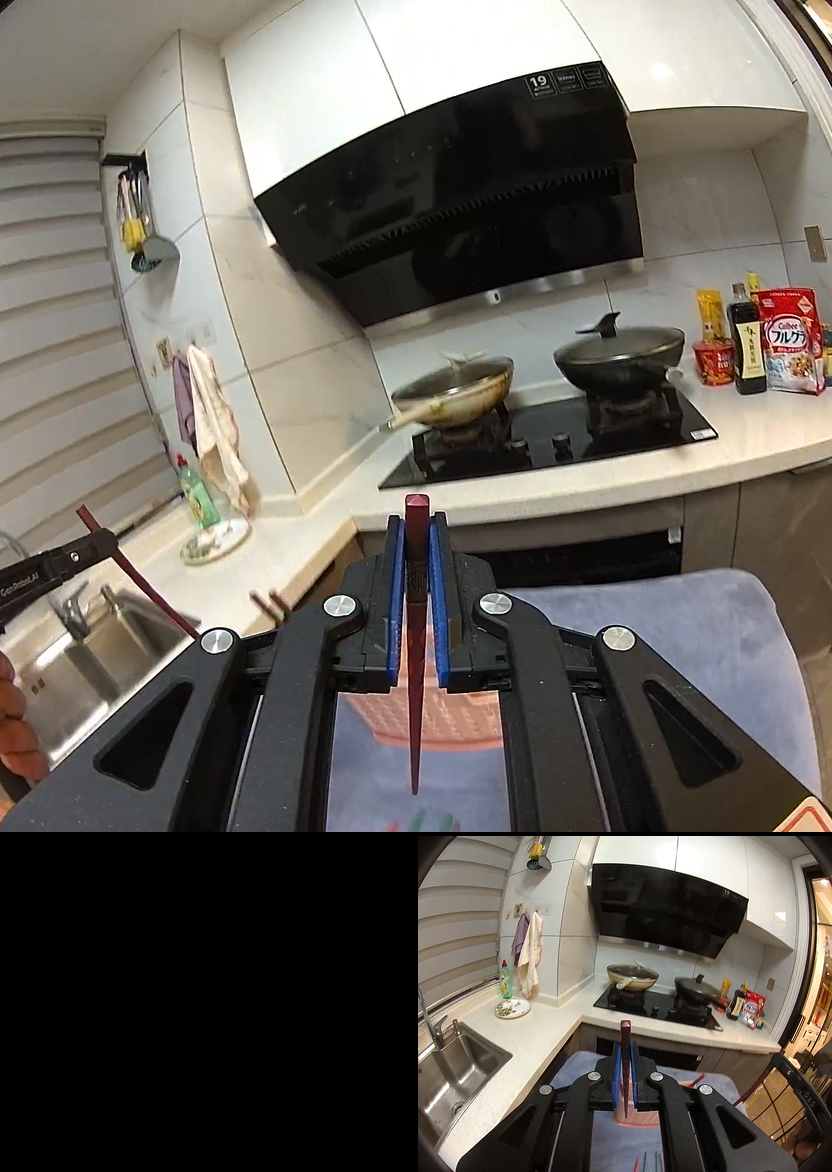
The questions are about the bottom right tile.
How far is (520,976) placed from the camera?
67.2cm

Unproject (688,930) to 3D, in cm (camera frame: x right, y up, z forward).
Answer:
(41.8, 48.1, 91.0)

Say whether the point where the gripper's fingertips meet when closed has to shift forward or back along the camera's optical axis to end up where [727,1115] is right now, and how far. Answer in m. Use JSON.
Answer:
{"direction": "back", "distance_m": 0.087}

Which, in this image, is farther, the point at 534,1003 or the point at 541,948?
the point at 534,1003

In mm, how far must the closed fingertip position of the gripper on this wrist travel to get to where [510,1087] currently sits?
410

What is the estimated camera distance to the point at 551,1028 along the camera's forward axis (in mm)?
598

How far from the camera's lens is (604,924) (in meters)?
1.004

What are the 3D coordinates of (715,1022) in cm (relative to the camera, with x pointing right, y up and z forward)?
(55.2, -11.7, 86.9)

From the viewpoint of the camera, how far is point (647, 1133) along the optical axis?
32.3 centimetres

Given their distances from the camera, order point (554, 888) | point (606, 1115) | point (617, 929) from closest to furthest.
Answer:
1. point (606, 1115)
2. point (554, 888)
3. point (617, 929)

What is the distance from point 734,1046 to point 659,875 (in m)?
0.995

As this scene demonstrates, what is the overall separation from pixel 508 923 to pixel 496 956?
0.216 meters

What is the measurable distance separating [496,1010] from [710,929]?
131.1 cm

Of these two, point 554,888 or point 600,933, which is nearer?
point 554,888

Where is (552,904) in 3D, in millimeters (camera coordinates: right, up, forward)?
(-335, 461, 574)

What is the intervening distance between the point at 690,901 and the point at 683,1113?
0.920 m

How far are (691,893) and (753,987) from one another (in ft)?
3.480

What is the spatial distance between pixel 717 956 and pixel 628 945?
726mm

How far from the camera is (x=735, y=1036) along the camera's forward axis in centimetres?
76.0

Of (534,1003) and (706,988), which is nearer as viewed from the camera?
(534,1003)

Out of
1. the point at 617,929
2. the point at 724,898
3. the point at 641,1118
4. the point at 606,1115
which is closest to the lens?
the point at 641,1118

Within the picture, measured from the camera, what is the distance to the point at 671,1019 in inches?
33.15

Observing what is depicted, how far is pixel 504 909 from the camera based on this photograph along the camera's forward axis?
592mm

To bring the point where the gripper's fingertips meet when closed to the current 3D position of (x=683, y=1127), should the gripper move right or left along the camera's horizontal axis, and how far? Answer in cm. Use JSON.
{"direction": "right", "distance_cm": 2.1}

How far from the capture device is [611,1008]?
84.6 centimetres

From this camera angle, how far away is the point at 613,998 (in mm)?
948

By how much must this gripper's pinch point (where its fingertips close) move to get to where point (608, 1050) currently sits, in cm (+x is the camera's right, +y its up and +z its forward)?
(-9.3, -21.6, 70.2)
